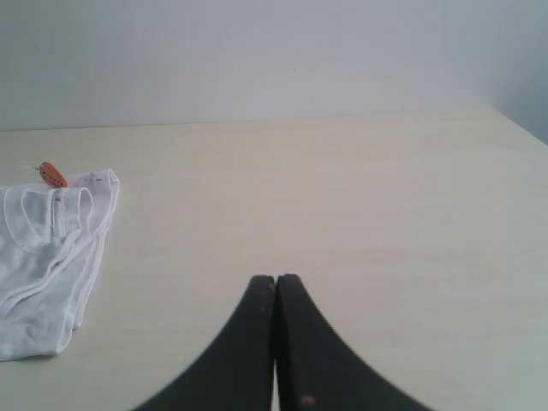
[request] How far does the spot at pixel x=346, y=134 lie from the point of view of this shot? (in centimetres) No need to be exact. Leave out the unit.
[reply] 62
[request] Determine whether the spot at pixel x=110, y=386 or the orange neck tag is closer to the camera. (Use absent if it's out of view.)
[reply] spot at pixel x=110, y=386
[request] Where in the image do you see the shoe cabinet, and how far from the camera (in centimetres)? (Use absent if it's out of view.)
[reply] absent
